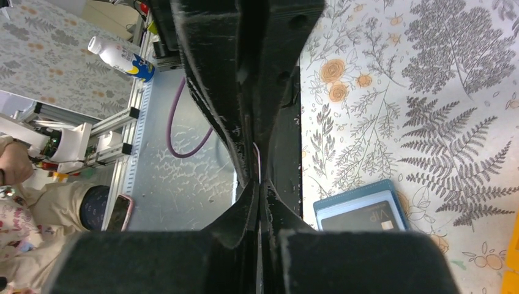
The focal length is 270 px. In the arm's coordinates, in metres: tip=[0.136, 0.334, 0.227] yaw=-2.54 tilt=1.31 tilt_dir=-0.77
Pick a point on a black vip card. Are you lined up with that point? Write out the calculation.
Black vip card: pixel (372, 217)
Going straight down, the gripper lands at: (367, 218)
Offset right in the picture ≈ 0.005 m
Offset up in the picture ≈ 0.000 m
Picture right, in the arm's axes = (cos(yaw), sin(yaw)) = (cos(-2.54), sin(-2.54)) = (-0.824, -0.566)
Picture up, in the arm's axes = (-sin(yaw), cos(yaw)) = (0.566, -0.824)
Move = offset right · picture right + offset up · picture up = 0.005 · (-0.824, -0.566) + 0.000 · (0.566, -0.824) = (-0.004, -0.003) m
New position = tip + move = (0.136, 0.334) + (-0.004, -0.003) = (0.132, 0.331) m
Distance to move = √((-0.004)² + (-0.003)²) = 0.005 m
Lined up (within 0.02 m)? 0.005 < 0.02, so yes
